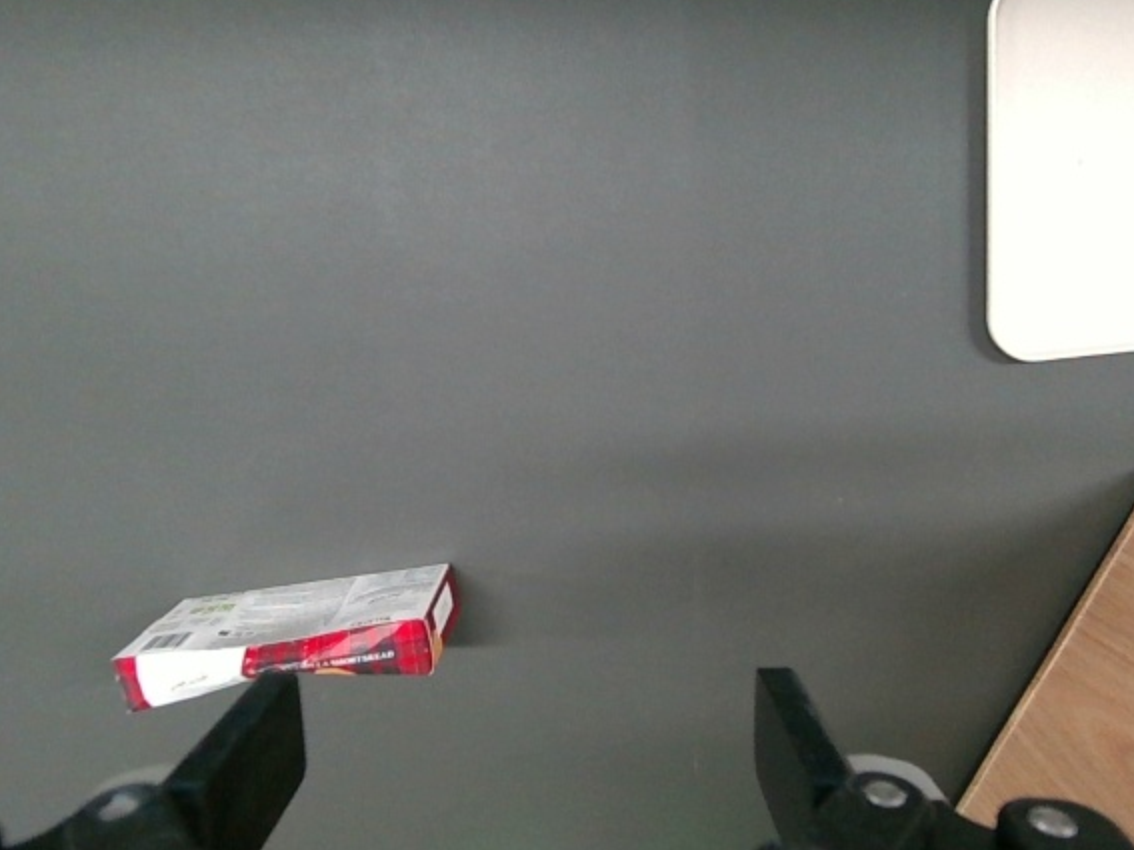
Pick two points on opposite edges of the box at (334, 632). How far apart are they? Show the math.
Physical span ≈ 22.8 cm
Edge pixels: (113, 663), (455, 616)
Span in pixels = √((455 − 113)² + (663 − 616)²) = 345 px
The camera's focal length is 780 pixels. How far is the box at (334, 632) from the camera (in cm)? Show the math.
Depth = focal length × physical span / span in pixels = 780 × 22.8 / 345 = 51.5 cm
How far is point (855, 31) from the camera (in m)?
0.521
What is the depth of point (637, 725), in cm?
63.5
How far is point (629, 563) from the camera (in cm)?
60.4
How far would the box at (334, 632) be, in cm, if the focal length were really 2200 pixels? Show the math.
Depth = focal length × physical span / span in pixels = 2200 × 22.8 / 345 = 145.4 cm
